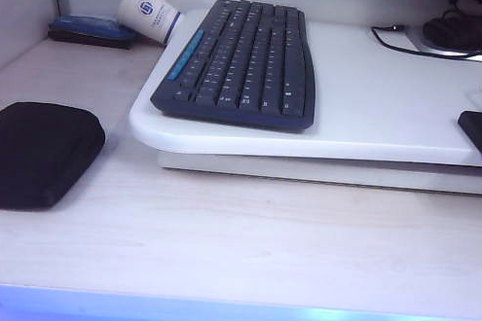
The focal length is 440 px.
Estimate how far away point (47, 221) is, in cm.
35.6
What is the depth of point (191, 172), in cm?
43.4
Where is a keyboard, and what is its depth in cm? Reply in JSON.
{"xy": [243, 72], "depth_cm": 44.9}
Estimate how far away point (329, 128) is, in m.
0.414
